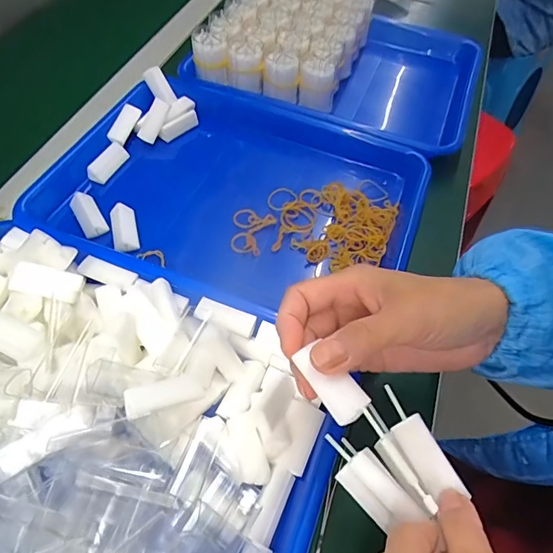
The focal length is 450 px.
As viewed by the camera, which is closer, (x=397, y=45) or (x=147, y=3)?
(x=397, y=45)

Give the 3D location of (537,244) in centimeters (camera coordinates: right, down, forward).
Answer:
(17.1, -2.1, 29.2)

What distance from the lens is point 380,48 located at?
2.057 feet

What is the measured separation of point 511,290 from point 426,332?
0.07 m

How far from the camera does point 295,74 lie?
1.583ft

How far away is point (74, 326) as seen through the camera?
31.0cm

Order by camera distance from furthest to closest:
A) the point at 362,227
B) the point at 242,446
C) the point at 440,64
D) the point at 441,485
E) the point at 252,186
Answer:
the point at 440,64 → the point at 252,186 → the point at 362,227 → the point at 242,446 → the point at 441,485

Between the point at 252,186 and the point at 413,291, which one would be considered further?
the point at 252,186

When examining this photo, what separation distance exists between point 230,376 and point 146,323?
0.07m

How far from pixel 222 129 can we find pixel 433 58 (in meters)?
0.32

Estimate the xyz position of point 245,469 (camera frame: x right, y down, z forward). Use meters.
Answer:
(-0.020, 0.122, 0.284)

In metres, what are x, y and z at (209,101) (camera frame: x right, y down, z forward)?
(-0.075, -0.194, 0.494)

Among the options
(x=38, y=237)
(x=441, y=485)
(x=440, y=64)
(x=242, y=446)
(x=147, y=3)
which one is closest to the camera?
(x=441, y=485)

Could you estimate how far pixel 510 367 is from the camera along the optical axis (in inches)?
11.14

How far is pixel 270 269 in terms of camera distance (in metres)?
0.39

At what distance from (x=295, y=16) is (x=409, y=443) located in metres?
0.49

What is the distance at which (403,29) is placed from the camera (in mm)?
597

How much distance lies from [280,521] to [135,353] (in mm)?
145

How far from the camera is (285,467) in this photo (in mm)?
294

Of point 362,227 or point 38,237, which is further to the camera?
point 362,227

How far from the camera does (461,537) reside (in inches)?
7.15

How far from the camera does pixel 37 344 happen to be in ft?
0.93

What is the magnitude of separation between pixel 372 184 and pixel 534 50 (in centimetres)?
110.4
